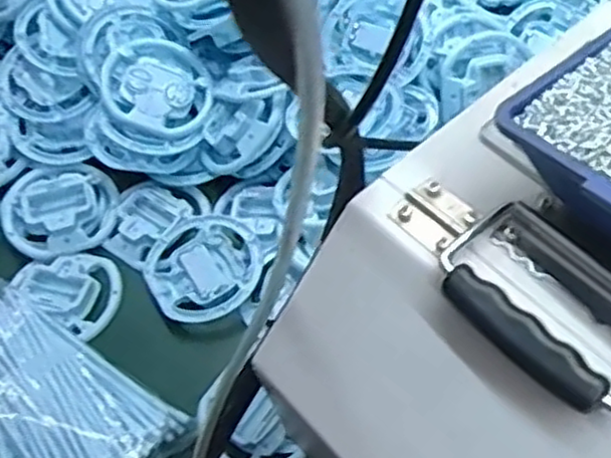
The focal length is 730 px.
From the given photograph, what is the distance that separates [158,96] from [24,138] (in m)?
0.150

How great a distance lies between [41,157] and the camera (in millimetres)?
769

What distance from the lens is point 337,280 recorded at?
35.1 cm

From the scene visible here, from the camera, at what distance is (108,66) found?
2.423ft

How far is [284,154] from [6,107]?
0.302m

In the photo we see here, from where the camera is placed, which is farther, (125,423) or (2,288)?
(2,288)

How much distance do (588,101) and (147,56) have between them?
545mm

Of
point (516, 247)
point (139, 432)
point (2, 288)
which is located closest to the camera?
point (516, 247)

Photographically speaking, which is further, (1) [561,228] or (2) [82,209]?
(2) [82,209]

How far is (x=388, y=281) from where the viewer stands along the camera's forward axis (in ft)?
1.093

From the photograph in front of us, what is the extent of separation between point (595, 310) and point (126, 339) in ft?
1.518

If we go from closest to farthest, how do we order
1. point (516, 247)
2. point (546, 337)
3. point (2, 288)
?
point (546, 337), point (516, 247), point (2, 288)

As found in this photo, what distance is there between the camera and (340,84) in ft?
2.238

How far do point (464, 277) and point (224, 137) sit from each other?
44.2 centimetres

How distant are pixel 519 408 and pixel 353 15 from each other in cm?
50.0

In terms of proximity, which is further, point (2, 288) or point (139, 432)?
point (2, 288)

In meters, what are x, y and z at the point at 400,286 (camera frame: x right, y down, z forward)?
(0.044, 0.026, 0.329)

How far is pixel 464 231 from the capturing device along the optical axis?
324 millimetres

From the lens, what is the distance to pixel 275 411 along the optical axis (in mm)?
568

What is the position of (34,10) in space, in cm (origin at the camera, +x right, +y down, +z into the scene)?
(-28.1, -22.8, 80.5)

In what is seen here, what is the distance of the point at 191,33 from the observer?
75.4 centimetres

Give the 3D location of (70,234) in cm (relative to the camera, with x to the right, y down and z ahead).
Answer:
(-22.0, 0.6, 71.6)

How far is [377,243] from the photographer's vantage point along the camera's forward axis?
1.110ft
